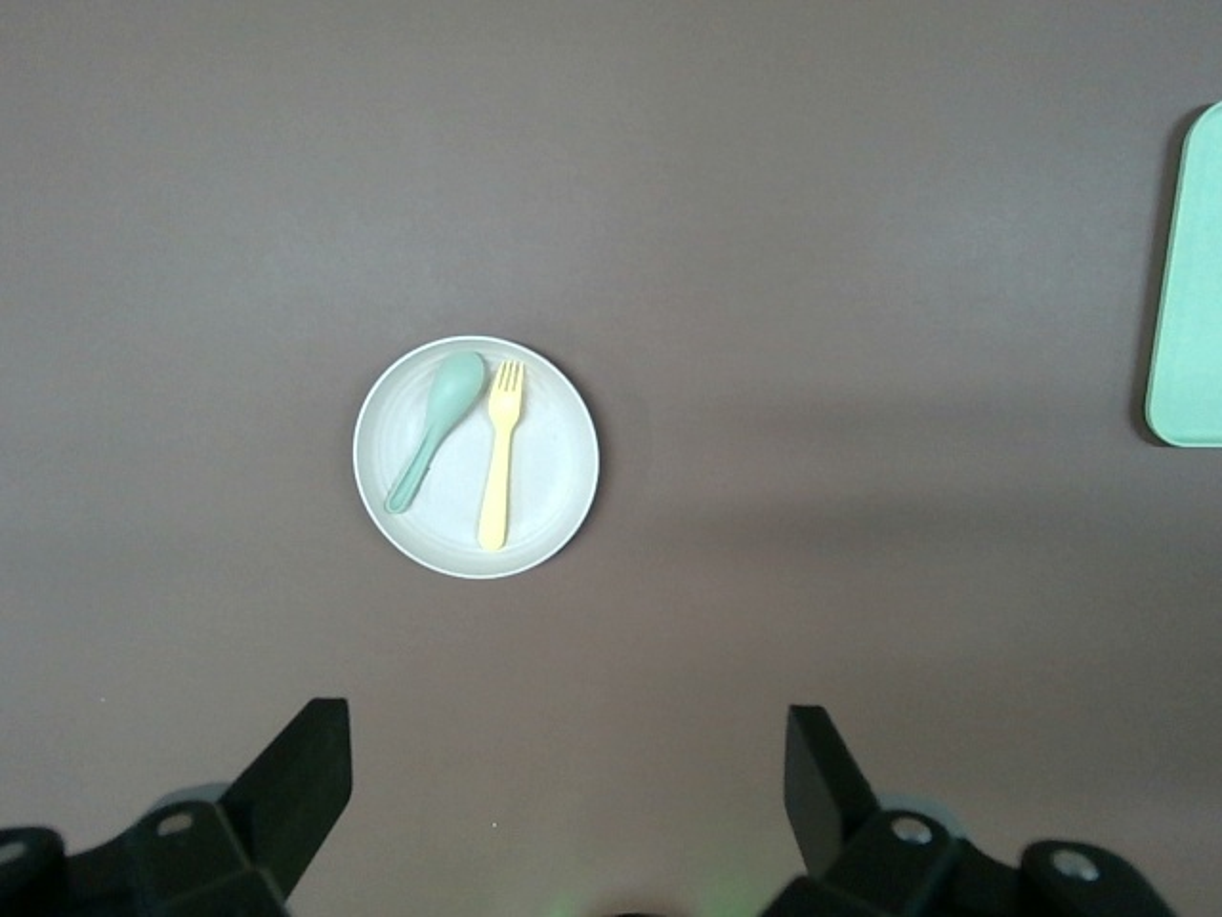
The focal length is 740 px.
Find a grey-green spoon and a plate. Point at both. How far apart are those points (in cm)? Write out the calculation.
Grey-green spoon: pixel (455, 390), depth ~ 58.8 cm
Plate: pixel (554, 467), depth ~ 61.9 cm
Gap across the image ~ 9.7 cm
Depth gap = 61.9 - 58.8 = 3.1 cm
Straight-line distance = sqrt(gap across the image**2 + depth gap**2) = sqrt(9.7**2 + 3.1**2) = 10.2 cm
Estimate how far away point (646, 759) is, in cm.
66.6
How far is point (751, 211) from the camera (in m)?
0.582
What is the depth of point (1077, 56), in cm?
55.7
